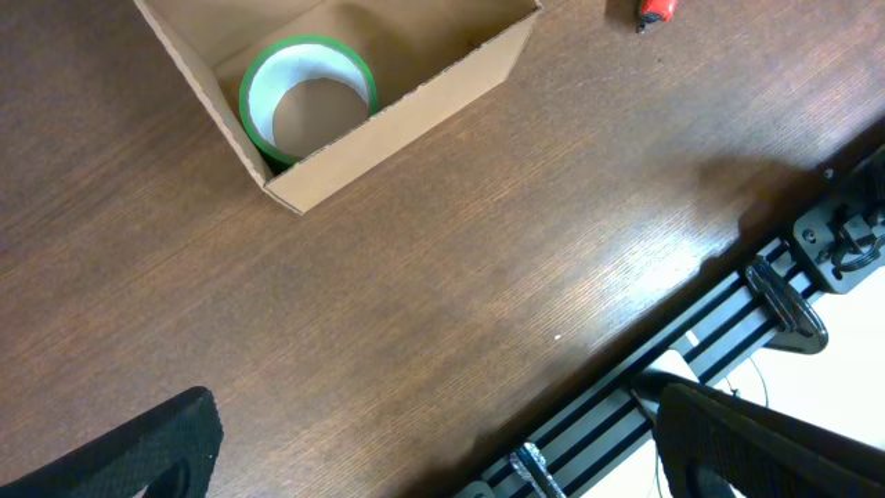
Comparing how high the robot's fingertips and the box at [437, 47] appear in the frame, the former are lower.
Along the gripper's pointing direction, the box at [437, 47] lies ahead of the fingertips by 319 mm.
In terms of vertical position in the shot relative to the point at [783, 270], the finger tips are further down.
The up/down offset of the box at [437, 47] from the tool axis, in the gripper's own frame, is 60 mm up.
